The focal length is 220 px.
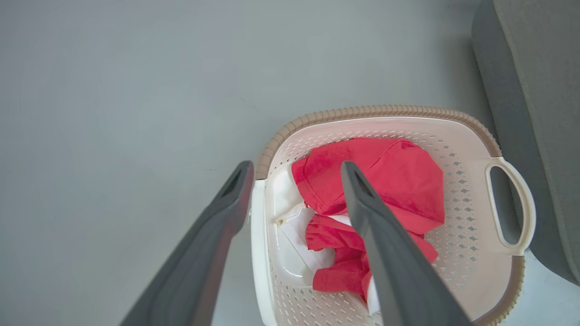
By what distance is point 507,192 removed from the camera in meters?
0.377

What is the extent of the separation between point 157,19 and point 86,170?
0.768ft

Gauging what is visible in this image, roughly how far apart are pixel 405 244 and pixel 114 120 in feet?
1.150

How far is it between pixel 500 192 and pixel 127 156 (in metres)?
0.611

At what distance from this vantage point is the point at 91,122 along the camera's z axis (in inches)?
10.89

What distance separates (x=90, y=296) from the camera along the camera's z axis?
247 millimetres

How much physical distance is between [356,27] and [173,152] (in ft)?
1.254

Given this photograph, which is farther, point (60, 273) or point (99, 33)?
point (99, 33)

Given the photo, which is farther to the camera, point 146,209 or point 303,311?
point 146,209

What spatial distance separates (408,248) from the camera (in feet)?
0.211

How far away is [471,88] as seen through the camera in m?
0.452

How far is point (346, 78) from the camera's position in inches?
15.09

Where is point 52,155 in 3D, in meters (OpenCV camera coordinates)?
(-0.293, 0.000, 0.259)

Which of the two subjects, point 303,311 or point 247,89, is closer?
point 303,311

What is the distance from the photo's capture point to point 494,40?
34.6 centimetres

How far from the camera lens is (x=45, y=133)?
0.261 metres

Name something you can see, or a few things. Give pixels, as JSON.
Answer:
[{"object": "white loop handle", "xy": [258, 253]}]

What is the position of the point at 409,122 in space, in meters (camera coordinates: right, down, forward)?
(0.138, -0.039, 0.255)
